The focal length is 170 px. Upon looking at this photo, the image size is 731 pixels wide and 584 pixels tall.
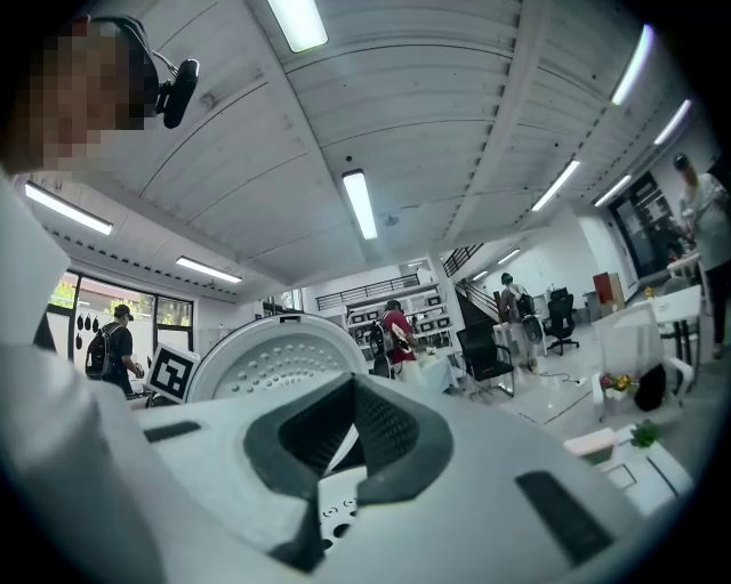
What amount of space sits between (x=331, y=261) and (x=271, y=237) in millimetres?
1479

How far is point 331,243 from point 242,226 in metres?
1.473

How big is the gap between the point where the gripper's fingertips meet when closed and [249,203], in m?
2.303

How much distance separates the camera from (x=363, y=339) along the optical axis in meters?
3.194

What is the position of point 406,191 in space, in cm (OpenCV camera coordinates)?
(67.8, -134.1, 206.6)

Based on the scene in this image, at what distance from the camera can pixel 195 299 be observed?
3.223 metres

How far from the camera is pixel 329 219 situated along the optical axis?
7.782 ft

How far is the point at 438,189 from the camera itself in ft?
6.885

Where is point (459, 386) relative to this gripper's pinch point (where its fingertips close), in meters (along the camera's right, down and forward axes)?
(1.712, 1.497, 2.253)

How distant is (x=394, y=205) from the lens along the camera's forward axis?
233.0 centimetres

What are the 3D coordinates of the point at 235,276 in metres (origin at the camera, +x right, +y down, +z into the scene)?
(-2.116, -0.263, 2.715)

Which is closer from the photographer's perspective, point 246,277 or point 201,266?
point 201,266

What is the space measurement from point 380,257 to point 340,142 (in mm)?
2671

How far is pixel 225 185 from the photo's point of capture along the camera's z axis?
138.1cm

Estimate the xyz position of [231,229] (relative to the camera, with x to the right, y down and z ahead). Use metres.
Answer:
(-1.713, -0.855, 2.022)

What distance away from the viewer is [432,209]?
2.518 metres

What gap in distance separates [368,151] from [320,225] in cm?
126.6

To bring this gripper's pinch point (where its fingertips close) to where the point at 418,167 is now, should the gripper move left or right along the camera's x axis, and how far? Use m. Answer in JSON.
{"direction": "right", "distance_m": 0.748}

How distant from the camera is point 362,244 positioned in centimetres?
323.6

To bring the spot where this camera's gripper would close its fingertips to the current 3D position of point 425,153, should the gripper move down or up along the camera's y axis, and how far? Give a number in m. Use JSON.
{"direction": "up", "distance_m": 1.564}

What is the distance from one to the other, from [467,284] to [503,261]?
1.538 metres

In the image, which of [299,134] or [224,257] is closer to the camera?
[299,134]

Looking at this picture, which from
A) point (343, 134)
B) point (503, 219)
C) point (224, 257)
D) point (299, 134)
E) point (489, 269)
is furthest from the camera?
point (489, 269)

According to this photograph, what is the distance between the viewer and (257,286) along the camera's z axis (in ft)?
13.529

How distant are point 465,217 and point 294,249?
303.5 centimetres

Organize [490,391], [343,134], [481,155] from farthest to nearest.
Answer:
[490,391], [481,155], [343,134]
